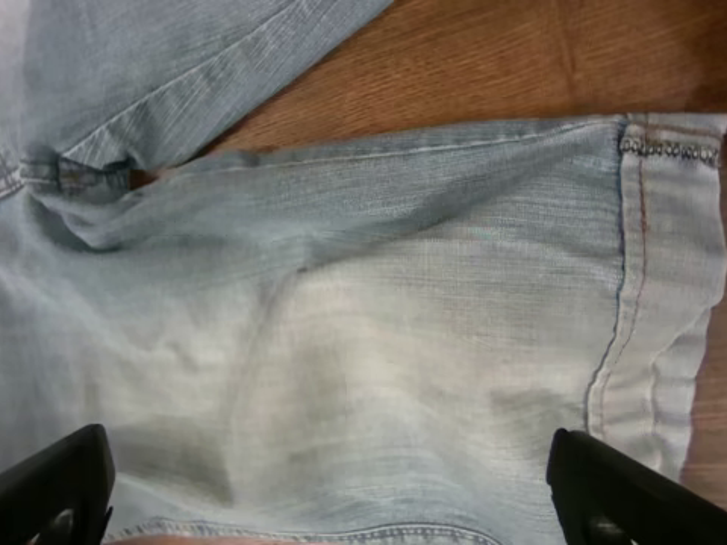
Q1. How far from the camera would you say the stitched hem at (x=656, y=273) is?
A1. 199 mm

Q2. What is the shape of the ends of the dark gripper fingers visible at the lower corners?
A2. Tapered, with rounded tips.

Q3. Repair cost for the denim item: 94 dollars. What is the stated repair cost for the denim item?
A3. 94 dollars.

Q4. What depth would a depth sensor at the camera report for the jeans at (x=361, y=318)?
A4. 234 mm

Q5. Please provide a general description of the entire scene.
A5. A faded light blue denim garment lies crumpled on a brown surface with visible wood grain. Its seams and a stitched edge are visible towards the right. Two dark gripper fingers extend into view from the lower corners.

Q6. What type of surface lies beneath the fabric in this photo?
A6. A brown wooden surface.

